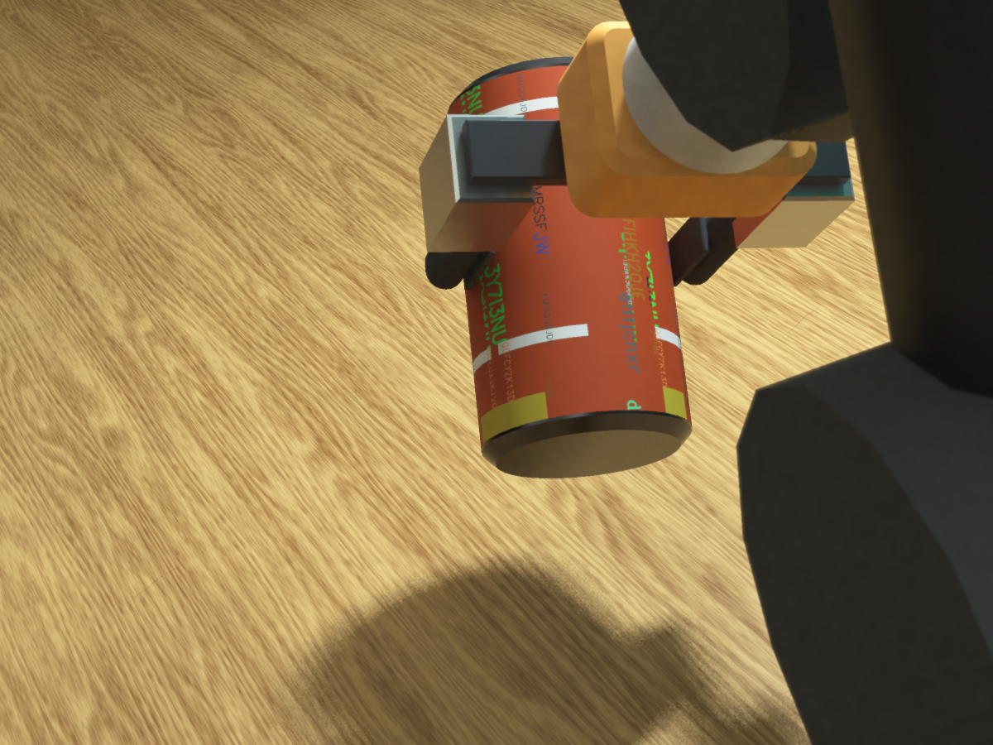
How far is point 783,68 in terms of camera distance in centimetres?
37.2

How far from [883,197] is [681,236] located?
33.6cm

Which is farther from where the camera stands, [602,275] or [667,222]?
[667,222]

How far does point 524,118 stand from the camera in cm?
56.1

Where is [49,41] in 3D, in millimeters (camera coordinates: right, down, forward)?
(-331, -244, 1508)

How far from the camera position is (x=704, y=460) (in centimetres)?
76.4

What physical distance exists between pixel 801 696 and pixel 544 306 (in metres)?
0.256

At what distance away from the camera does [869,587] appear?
0.322 m

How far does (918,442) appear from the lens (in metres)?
0.300

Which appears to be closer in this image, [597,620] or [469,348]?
[597,620]

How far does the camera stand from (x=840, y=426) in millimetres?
311

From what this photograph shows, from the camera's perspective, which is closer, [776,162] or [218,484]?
[776,162]

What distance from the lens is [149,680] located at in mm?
710

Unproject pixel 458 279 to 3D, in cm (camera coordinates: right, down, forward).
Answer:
(-1.2, -2.9, 62.8)

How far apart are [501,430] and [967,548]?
1.099 feet

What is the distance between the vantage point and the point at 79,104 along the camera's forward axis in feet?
4.421

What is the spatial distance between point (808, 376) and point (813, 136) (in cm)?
14.1
